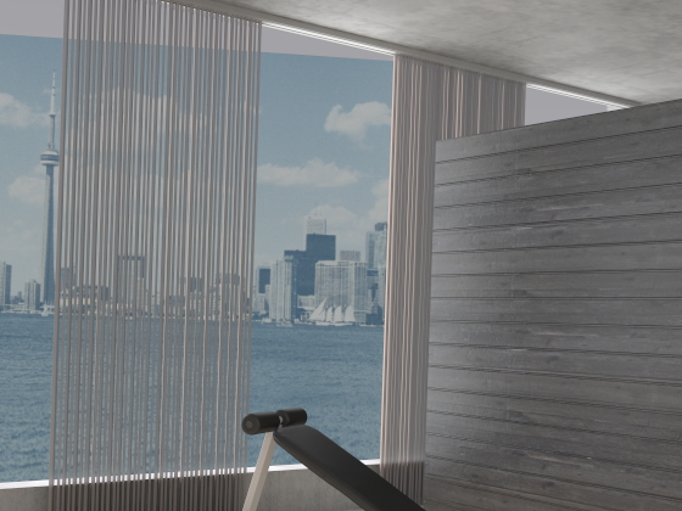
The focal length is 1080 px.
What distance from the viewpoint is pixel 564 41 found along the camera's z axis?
6.26 metres

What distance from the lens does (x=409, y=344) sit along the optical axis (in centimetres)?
653

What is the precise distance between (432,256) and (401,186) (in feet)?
2.15

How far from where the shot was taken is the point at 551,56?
21.7 ft

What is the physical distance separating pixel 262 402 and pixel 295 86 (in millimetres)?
10284

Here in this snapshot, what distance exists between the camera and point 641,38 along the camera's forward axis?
6.12 meters

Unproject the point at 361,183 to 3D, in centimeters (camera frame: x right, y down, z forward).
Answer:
(67, -235, 3560)

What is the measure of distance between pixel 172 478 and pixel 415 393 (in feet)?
5.51

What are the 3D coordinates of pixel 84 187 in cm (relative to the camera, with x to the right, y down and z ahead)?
(-125, -33, 535)

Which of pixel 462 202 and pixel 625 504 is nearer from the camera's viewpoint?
pixel 625 504

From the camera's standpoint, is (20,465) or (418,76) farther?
(20,465)

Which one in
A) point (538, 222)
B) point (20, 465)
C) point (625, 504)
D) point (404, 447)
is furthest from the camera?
point (20, 465)

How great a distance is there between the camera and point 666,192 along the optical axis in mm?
4778

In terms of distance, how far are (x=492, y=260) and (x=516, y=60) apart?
166 centimetres

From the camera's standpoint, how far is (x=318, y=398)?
35.1m

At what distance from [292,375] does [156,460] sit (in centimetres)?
2962

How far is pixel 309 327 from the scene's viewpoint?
1384 inches

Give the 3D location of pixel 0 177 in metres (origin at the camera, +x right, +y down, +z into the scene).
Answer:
(-10.63, -2.42, 34.47)

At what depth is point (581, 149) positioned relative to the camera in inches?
205

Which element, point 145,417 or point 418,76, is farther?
point 418,76

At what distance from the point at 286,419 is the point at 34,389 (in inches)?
1241

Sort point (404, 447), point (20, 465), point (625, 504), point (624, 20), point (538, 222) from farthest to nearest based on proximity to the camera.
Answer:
point (20, 465) → point (404, 447) → point (624, 20) → point (538, 222) → point (625, 504)

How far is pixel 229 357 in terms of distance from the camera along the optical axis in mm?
5796
